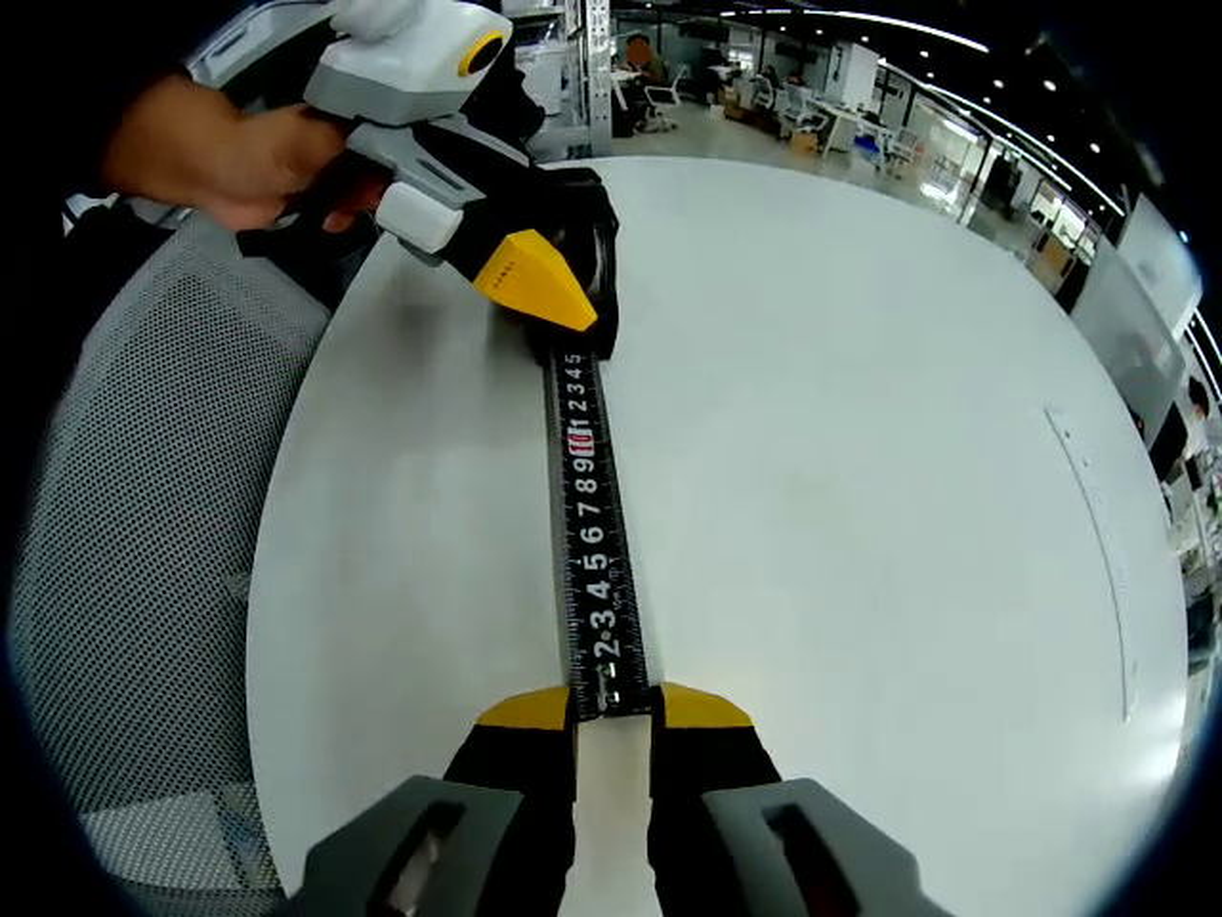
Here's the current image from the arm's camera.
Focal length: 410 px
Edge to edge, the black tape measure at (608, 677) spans 2.2 cm.
